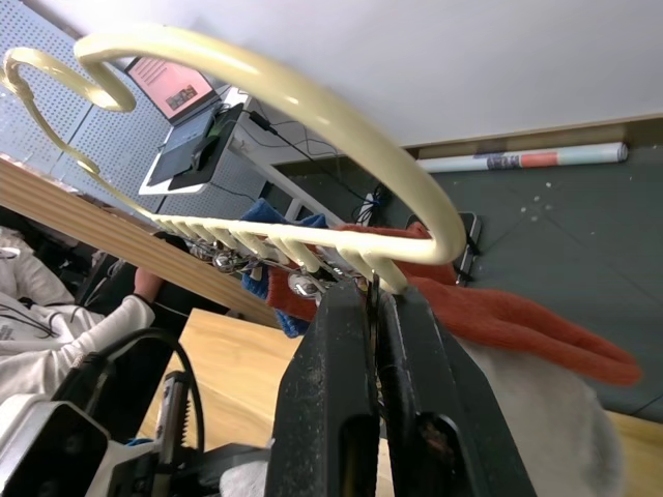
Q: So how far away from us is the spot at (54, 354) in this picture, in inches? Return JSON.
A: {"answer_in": 37}
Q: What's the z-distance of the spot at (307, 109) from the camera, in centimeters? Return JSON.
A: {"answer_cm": 6}
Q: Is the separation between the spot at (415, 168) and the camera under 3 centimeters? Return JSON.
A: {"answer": false}
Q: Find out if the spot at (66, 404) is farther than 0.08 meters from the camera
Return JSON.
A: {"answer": true}
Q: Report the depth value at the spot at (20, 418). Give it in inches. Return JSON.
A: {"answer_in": 7}
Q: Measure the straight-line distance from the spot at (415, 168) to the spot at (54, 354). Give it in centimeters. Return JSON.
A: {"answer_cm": 114}
